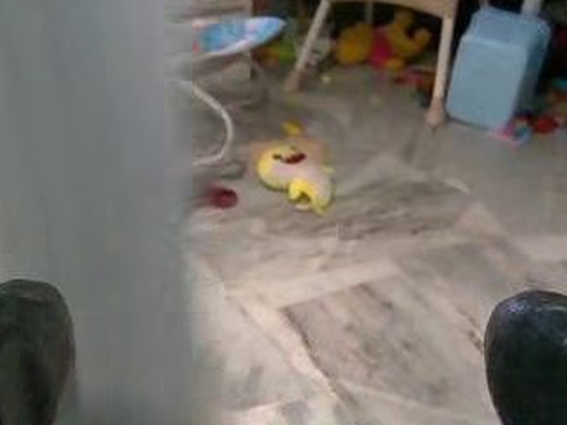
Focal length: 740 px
What depth does the camera see the spot at pixel (382, 368) at?
[a] 753 millimetres
[b] 2306 millimetres
[c] 4036 millimetres
[d] 1318 millimetres
-> [d] 1318 millimetres
What depth does the camera see the spot at pixel (510, 344) at?
[a] 406 millimetres
[b] 196 millimetres
[c] 95 millimetres
-> [c] 95 millimetres
What depth does the camera see the spot at pixel (65, 350) at?
[a] 346 millimetres
[b] 89 millimetres
[c] 45 millimetres
[d] 175 millimetres
-> [b] 89 millimetres
What depth does the camera see the spot at pixel (272, 397) at?
[a] 1244 millimetres
[b] 2382 millimetres
-> [a] 1244 millimetres
What depth does the camera see the spot at pixel (254, 398) at?
[a] 1238 millimetres
[b] 1838 millimetres
-> [a] 1238 millimetres
